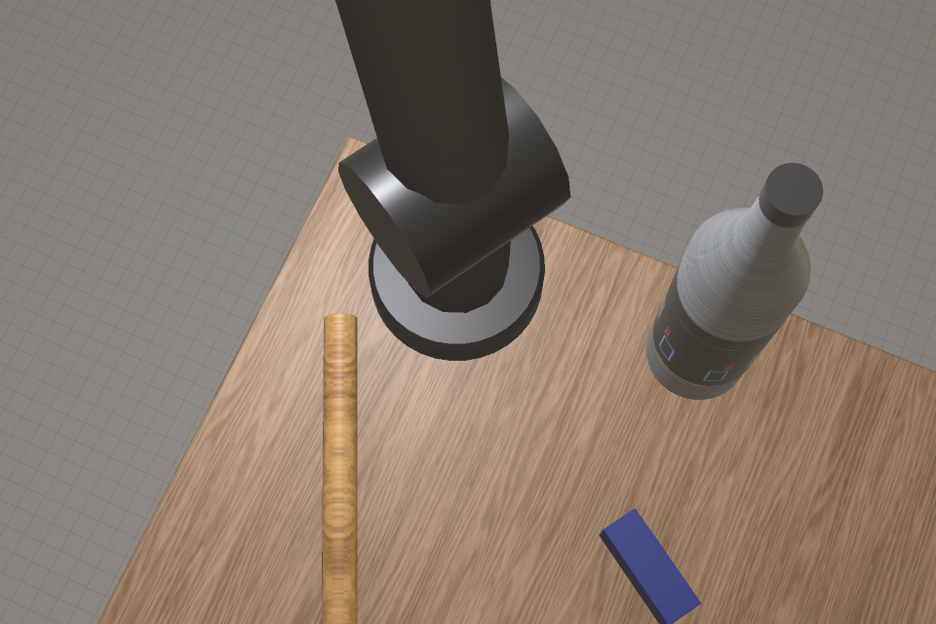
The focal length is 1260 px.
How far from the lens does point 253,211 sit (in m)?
1.72

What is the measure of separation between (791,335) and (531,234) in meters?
0.21

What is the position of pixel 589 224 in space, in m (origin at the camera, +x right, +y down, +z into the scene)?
(0.165, -0.119, 1.709)

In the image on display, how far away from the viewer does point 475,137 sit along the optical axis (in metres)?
0.69

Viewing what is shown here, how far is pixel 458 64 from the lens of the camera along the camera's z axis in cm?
63.4

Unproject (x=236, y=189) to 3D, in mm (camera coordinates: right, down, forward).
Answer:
(-318, -168, 1726)

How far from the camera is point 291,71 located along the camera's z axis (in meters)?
1.78

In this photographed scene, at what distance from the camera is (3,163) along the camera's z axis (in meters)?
1.74

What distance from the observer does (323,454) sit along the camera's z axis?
903mm

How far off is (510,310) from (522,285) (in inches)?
0.85

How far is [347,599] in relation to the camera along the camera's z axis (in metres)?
0.86

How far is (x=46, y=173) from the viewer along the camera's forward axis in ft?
5.69

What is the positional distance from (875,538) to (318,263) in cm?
45.8

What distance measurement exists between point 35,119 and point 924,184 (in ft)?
4.06

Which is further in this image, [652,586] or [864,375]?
[864,375]

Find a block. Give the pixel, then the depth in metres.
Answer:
(649, 568), 0.863 metres

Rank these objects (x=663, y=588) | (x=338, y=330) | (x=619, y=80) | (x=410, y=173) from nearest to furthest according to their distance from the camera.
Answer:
(x=410, y=173)
(x=663, y=588)
(x=338, y=330)
(x=619, y=80)

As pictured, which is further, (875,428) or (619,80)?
(619,80)
